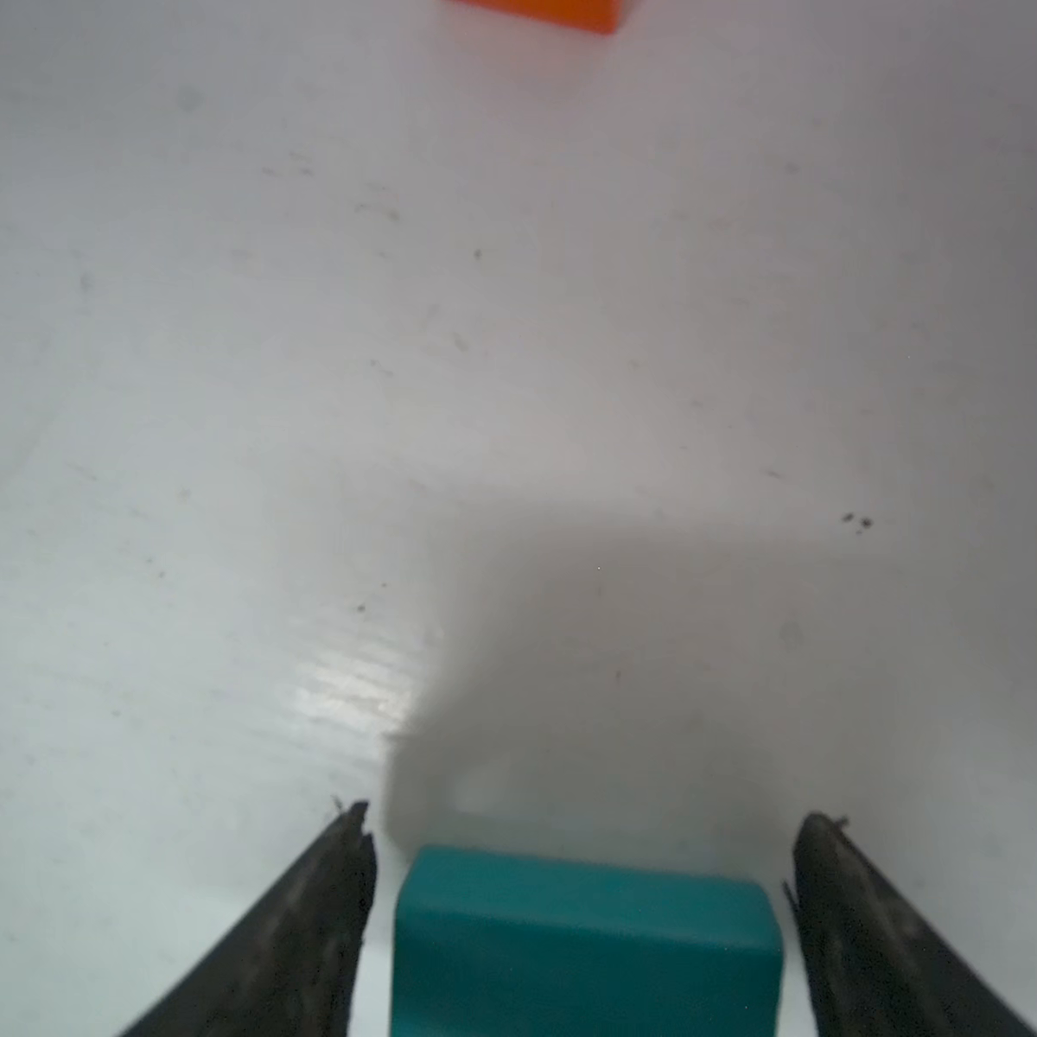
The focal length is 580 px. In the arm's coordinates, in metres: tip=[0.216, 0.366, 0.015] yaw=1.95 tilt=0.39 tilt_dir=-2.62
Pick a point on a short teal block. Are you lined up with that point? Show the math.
Short teal block: at (588, 944)
Spot straight below the gripper: (596, 852)
Gap right in the image ~ -0.001 m
Gap up in the image ~ -0.005 m
Image right, in the arm's axes = (cos(yaw), sin(yaw)) = (cos(1.95), sin(1.95)) = (-0.370, 0.929)
Image up, in the arm's axes = (-sin(yaw), cos(yaw)) = (-0.929, -0.370)
Move = gap right * image right + gap up * image up = -0.001 * (-0.370, 0.929) + (-0.005) * (-0.929, -0.370) = (0.005, 0.001) m
New position = tip + move = (0.216, 0.366) + (0.005, 0.001) = (0.221, 0.367) m
Length of the move = sqrt(0.005**2 + 0.001**2) = 0.005 m
Lined up (within 0.02 m)? 0.005 < 0.02, so yes
